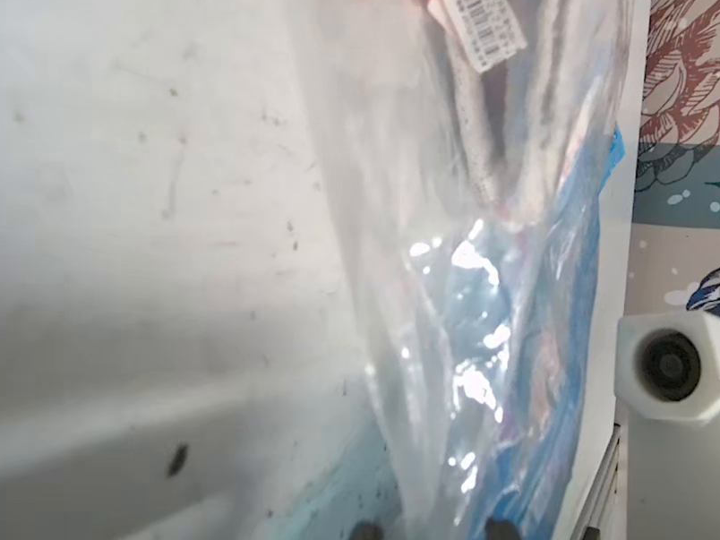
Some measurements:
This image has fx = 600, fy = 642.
Q: Seen from the camera, which is farther off, pixel (658, 262) or pixel (39, 388)?
A: pixel (658, 262)
Q: What's the range from the camera to pixel (158, 57) (inches)? Number only.
A: 2.8
Q: Give me the difference in range between pixel (663, 373) and pixel (175, 140), the first being farther. (in inches) Number only.
A: 4.7
Q: Pixel (175, 140) from pixel (312, 145), distance (inches)? Number only.
A: 1.1
Q: Find out if pixel (312, 145) is farther than 6 inches from the camera
A: no
